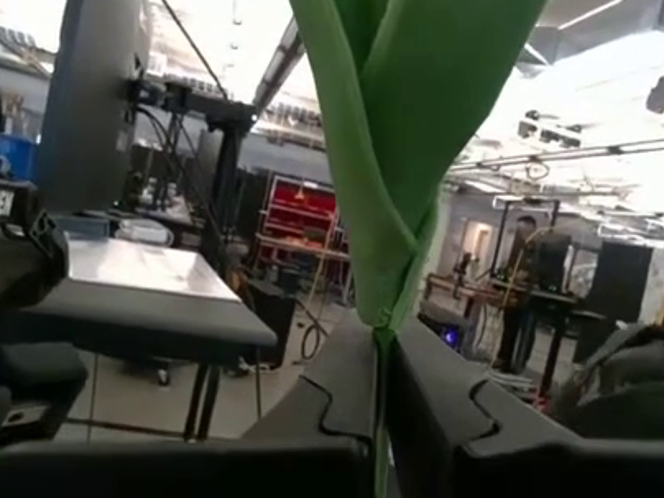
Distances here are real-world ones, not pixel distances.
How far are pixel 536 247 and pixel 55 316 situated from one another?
14.476 ft

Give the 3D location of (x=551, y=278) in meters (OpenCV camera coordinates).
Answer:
(1.858, 0.250, 4.481)

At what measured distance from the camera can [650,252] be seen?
4.160m

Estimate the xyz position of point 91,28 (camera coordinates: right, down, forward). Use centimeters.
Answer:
(-30.6, -28.0, 66.6)

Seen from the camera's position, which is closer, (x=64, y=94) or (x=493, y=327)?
(x=64, y=94)

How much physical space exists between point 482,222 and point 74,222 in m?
4.657

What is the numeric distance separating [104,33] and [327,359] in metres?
0.798

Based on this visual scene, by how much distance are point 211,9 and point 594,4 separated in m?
2.920

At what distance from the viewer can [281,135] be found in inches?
198.59

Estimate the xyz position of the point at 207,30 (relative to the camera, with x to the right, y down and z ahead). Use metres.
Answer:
(-1.069, -1.885, 4.527)

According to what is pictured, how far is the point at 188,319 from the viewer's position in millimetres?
781

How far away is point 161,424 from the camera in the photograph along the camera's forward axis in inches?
102.90

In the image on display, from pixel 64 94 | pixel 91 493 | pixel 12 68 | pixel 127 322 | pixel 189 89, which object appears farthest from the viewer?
pixel 12 68

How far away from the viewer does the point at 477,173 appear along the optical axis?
5.381m

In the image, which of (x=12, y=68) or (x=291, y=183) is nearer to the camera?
(x=12, y=68)

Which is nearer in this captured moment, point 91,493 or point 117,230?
point 91,493

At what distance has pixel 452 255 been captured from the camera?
5.310 metres

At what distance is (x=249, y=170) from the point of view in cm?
489.9

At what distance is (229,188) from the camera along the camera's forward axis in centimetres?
123.1

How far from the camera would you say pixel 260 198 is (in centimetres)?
493.2

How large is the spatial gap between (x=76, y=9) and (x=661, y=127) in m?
4.878

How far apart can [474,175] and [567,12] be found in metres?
1.957

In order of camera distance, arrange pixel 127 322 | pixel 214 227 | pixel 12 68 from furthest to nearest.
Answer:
pixel 12 68 → pixel 214 227 → pixel 127 322
